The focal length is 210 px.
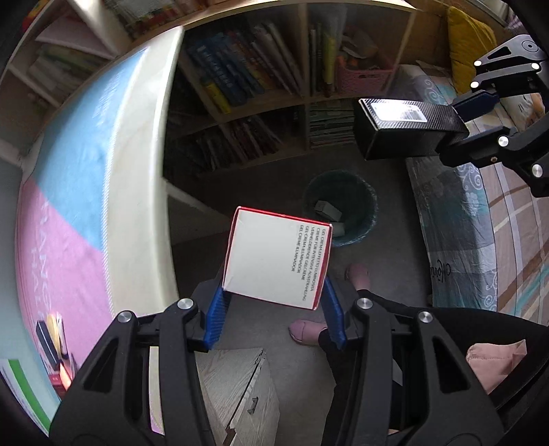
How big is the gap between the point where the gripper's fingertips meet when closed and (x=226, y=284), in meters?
0.048

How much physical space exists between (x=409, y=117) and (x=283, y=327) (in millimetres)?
899

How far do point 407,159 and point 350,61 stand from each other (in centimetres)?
43.4

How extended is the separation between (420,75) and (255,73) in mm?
563

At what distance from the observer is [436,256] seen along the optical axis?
617 millimetres

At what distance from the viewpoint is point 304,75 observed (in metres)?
0.487

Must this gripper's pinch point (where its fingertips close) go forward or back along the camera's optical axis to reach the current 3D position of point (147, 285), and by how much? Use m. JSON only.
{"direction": "forward", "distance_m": 0.020}

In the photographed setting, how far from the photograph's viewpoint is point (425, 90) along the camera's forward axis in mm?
477

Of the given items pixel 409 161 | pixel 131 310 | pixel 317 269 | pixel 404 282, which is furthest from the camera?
pixel 404 282

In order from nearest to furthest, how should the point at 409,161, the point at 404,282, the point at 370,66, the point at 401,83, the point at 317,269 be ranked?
the point at 317,269, the point at 370,66, the point at 401,83, the point at 409,161, the point at 404,282

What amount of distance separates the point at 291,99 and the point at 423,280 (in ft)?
3.064

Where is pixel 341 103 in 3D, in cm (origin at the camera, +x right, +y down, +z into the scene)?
(25.4, -42.8, 70.8)

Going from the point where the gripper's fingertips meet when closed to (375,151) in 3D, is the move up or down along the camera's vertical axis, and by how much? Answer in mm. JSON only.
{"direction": "up", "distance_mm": 67}

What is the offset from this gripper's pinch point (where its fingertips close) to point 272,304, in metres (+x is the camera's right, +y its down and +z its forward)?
(-0.012, 0.345, 0.708)

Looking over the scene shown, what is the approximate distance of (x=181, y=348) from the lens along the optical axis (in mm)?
52

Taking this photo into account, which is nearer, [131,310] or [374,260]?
[131,310]

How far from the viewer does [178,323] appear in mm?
63

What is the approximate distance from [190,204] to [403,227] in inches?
34.11

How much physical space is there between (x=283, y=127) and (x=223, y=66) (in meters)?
0.537

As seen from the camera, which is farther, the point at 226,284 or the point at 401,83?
the point at 401,83

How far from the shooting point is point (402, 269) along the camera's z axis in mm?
802

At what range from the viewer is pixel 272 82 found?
581mm

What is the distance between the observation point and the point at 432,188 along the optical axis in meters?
0.587

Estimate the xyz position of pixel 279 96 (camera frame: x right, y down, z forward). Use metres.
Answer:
(0.012, -0.376, 0.604)

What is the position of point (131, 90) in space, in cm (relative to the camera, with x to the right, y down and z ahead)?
(-20.5, -17.7, 21.0)

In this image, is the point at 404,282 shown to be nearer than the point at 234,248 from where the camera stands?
No

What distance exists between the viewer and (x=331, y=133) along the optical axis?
0.828m
